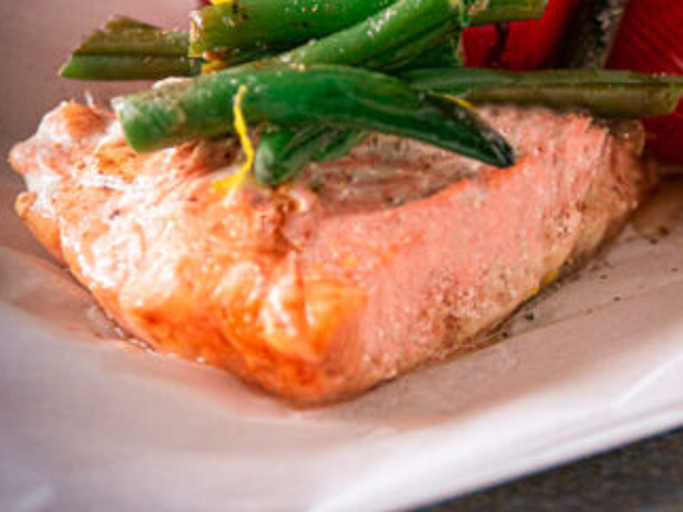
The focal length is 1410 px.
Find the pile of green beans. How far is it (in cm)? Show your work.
Pixel: (358, 68)
Edge pixels: (62, 72), (679, 77)
Span in the image = sqrt((679 - 62)^2 + (77 - 72)^2) = 617 px
True span: about 9.7 cm
Distance = focal length * true span / span in the image = 1410 * 9.7 / 617 = 22.2 cm
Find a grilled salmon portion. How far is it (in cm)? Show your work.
Pixel: (322, 244)
Edge pixels: (56, 250), (620, 225)
Span in the image = sqrt((620 - 56)^2 + (250 - 225)^2) = 565 px
True span: about 9.1 cm
Distance = focal length * true span / span in the image = 1410 * 9.1 / 565 = 22.7 cm
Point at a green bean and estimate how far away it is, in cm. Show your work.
Pixel: (305, 108)
Edge pixels: (119, 100), (512, 151)
Span in the image = sqrt((512 - 119)^2 + (151 - 100)^2) = 396 px
True span: about 6.0 cm
Distance = focal length * true span / span in the image = 1410 * 6.0 / 396 = 21.4 cm
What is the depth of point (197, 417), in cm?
20.7
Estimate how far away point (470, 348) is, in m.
0.24
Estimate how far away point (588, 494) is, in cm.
19.5
